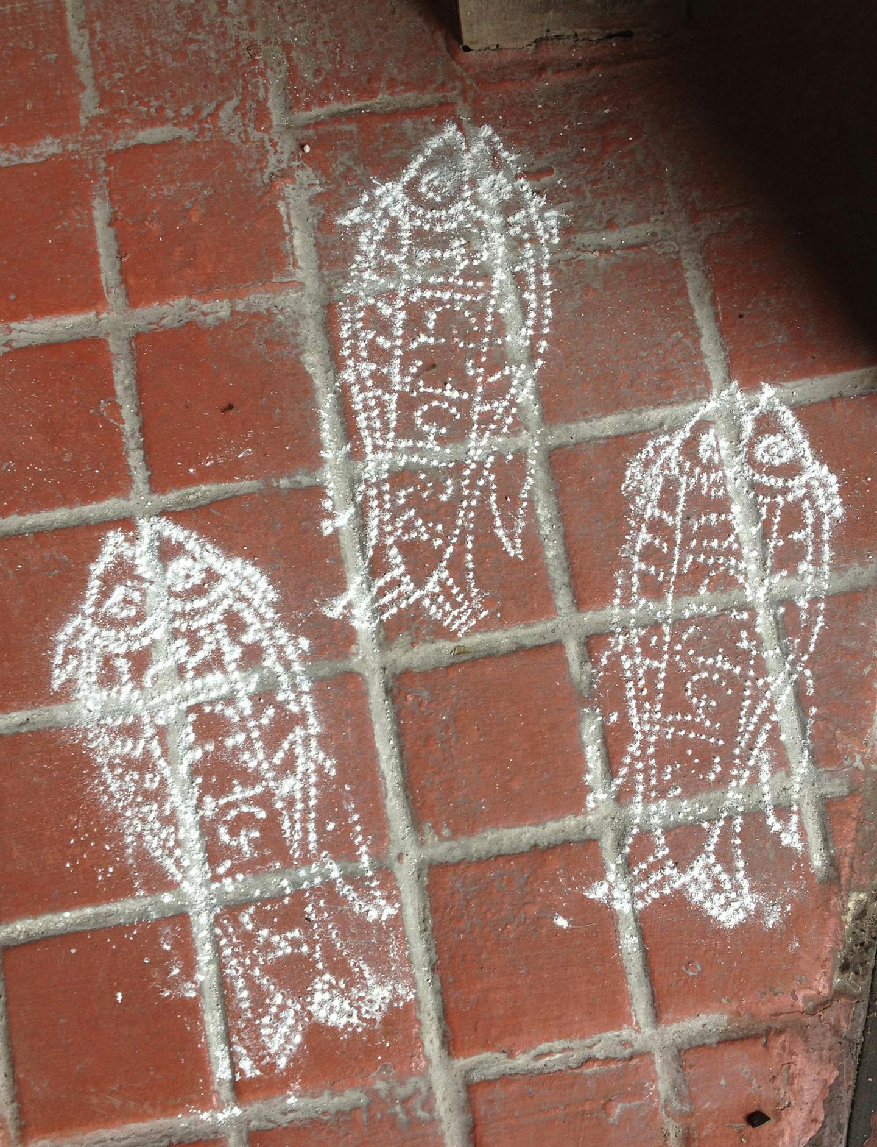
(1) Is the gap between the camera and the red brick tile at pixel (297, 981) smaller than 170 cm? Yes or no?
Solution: Yes.
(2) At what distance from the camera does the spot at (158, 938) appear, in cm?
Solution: 83.7 cm from the camera.
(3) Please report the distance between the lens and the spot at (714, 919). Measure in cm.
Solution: The camera is 85.1 cm from the spot at (714, 919).
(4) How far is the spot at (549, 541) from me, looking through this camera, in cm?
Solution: It's about 85.9 cm away.
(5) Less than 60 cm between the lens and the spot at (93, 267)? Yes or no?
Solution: No.
